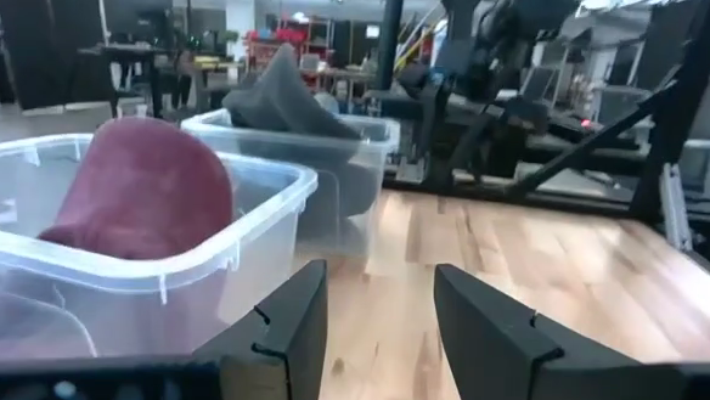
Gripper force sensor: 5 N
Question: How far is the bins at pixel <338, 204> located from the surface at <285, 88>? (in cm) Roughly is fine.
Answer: 16 cm

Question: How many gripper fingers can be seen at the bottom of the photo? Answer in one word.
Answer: Two

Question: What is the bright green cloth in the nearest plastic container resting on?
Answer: The cloth in the nearest container isn't bright green; it is a dark red or maroon colour.

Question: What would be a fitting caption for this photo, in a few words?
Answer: Robot gripper near fabric-filled plastic containers

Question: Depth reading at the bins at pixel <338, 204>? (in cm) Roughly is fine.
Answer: 51 cm

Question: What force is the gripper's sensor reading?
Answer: The gripper's force sensor reads 5 N.

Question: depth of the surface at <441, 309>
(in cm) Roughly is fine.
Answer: 10 cm

